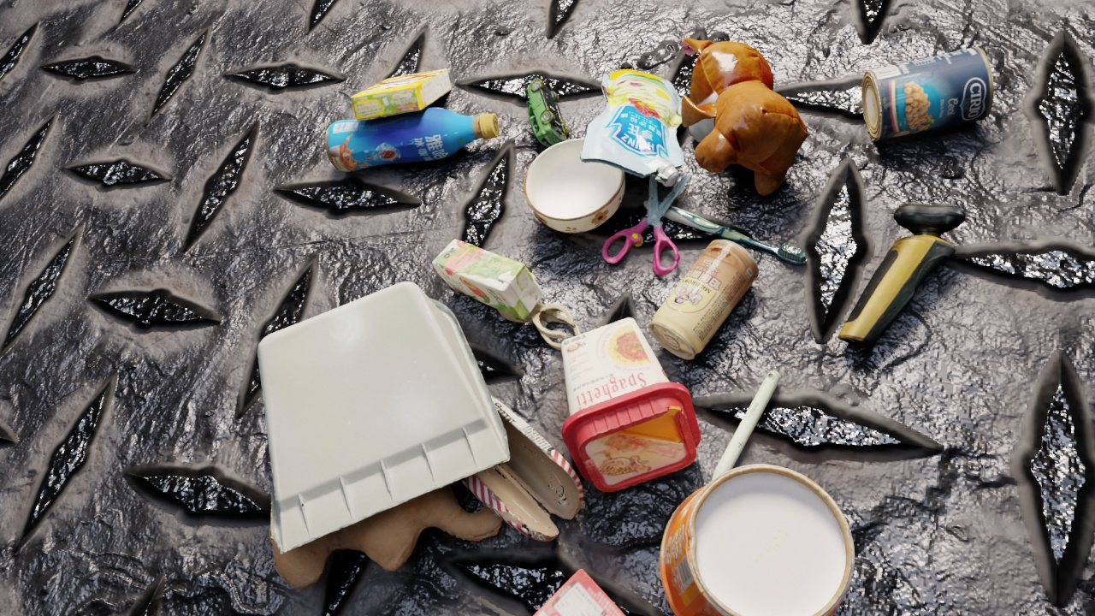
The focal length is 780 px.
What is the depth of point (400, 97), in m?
0.988
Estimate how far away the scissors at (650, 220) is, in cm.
85.5
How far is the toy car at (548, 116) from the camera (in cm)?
96.8
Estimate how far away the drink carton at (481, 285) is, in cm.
84.3
